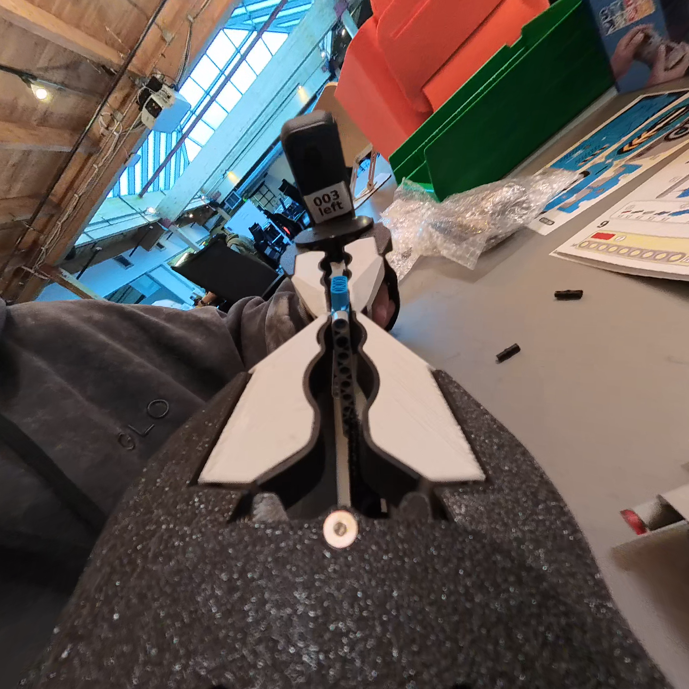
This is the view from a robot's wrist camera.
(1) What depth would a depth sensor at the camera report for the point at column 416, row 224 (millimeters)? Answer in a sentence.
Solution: The point at column 416, row 224 is at a depth of 407 millimeters.
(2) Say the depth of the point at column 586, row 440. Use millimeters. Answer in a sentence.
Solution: Relative to the camera, the point at column 586, row 440 sits at a depth of 146 millimeters.
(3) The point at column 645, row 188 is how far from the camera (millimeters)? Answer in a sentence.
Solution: The distance between the camera and the point at column 645, row 188 comes out to 221 millimeters.
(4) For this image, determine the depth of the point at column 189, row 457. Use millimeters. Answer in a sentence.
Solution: The estimated depth of the point at column 189, row 457 from the camera is 68 millimeters.
